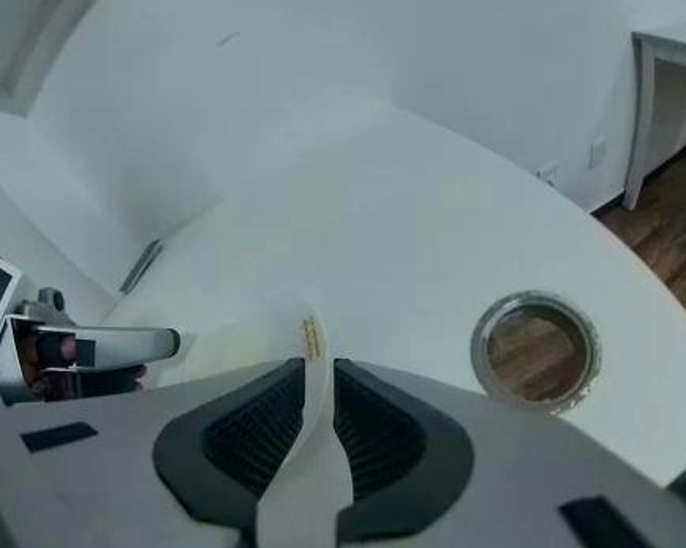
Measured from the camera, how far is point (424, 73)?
37.5cm

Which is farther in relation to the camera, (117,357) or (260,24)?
(260,24)

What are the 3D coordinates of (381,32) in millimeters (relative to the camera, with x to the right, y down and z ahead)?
(86, -444, 311)

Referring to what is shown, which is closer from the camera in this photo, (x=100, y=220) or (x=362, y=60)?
(x=362, y=60)

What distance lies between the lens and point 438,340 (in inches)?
5.35

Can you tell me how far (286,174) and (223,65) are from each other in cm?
25.4

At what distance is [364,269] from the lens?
0.640ft

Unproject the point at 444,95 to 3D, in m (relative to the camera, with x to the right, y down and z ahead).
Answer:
(0.231, -0.374, 0.412)

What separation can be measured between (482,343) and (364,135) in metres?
0.39

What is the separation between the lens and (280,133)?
0.43 m

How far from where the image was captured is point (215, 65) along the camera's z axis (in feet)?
1.01

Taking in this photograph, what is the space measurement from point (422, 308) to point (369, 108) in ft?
1.47

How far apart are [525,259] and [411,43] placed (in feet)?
1.55

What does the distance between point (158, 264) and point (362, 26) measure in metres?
0.65

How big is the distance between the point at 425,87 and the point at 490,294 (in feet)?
1.58

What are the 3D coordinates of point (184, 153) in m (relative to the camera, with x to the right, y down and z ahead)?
(-0.353, -0.261, 0.420)

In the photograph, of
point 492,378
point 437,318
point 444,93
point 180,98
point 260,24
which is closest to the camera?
point 492,378

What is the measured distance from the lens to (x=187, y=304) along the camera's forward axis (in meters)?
0.28

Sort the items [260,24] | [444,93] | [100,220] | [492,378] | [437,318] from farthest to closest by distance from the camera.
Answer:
[100,220] → [444,93] → [260,24] → [437,318] → [492,378]

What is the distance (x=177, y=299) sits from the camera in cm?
30.1

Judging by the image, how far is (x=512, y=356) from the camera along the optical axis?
0.367ft

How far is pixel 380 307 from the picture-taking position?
0.17 metres

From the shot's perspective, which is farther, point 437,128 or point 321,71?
point 321,71
